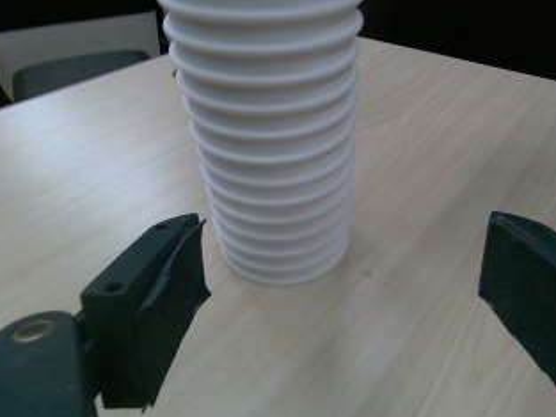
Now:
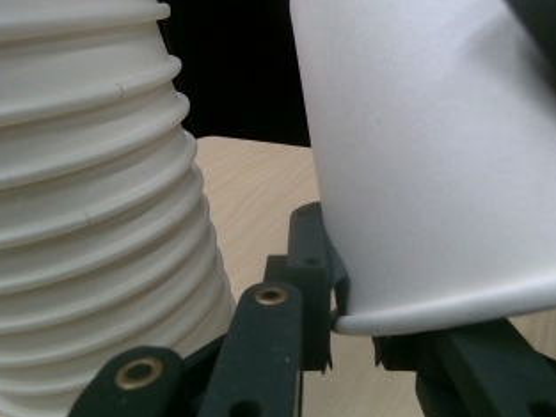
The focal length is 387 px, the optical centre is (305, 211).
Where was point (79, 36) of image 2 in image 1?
out of view
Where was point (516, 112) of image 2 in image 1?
out of view
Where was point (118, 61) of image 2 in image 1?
out of view
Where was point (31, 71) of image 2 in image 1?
out of view
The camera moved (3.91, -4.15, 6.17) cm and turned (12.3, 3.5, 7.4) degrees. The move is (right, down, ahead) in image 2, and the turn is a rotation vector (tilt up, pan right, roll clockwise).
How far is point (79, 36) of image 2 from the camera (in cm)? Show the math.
In image 1: out of view, so can't triangulate
Depth ≈ 6.6 cm
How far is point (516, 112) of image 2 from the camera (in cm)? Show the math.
In image 1: out of view, so can't triangulate
Depth ≈ 5.9 cm
